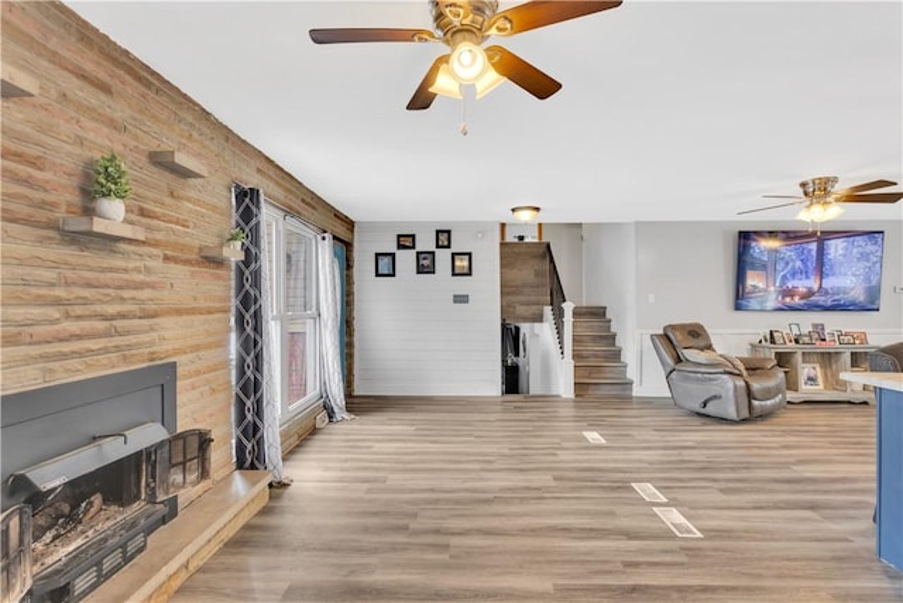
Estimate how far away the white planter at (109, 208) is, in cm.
186.1
